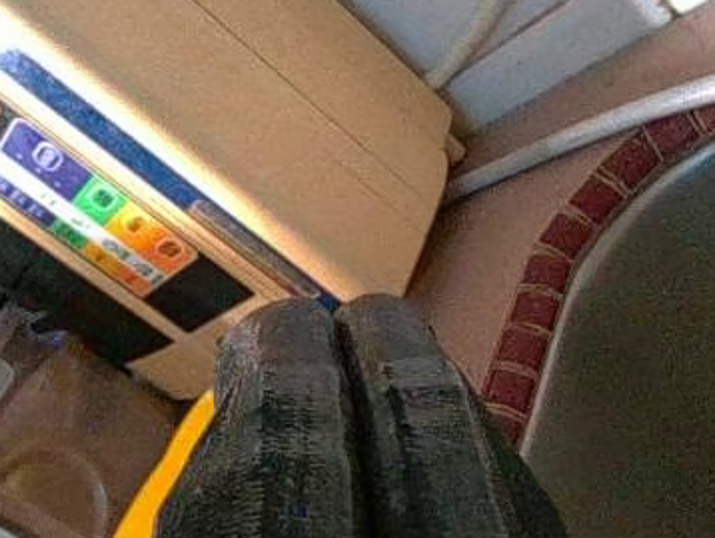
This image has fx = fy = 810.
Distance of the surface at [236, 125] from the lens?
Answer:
335 millimeters
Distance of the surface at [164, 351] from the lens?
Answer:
452 millimeters
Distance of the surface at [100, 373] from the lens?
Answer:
483 millimeters
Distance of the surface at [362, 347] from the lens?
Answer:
84 millimeters
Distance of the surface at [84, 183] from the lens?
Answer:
347 millimeters
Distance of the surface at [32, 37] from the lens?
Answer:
292 millimeters
